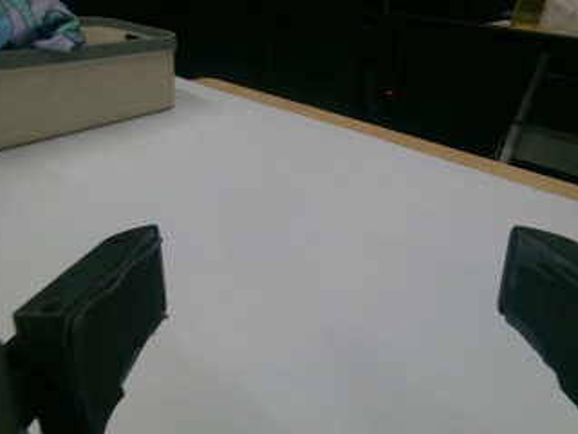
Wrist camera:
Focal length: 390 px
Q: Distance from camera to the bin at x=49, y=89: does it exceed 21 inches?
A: no
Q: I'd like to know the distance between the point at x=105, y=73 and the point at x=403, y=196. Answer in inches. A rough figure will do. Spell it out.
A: thirteen inches
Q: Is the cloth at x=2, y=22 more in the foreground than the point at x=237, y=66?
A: yes
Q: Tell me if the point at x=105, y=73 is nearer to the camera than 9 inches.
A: no
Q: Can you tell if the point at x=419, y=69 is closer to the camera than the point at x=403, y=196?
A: no
